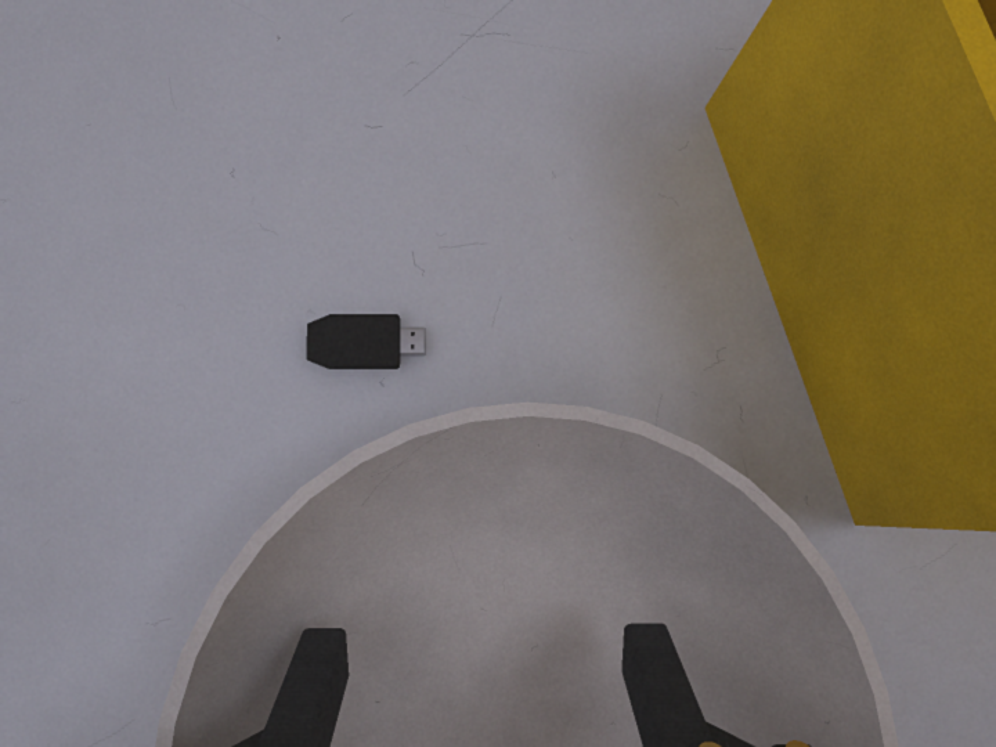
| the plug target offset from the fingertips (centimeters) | left: 3.3, up: 5.9, forward: 5.2 |
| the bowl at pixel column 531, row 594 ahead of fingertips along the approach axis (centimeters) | 2.4 |
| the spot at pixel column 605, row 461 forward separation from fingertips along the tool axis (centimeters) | 1.4 |
